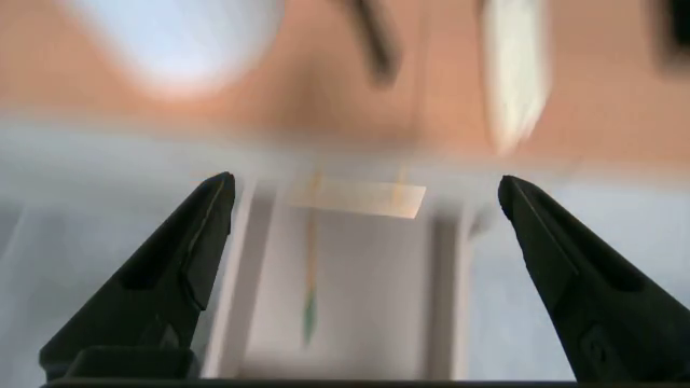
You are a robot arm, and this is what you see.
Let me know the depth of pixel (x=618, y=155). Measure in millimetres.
287 millimeters

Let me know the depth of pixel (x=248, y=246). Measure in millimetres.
540 millimeters

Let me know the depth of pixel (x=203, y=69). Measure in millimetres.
269 millimeters

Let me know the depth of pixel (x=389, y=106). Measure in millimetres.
299 millimeters

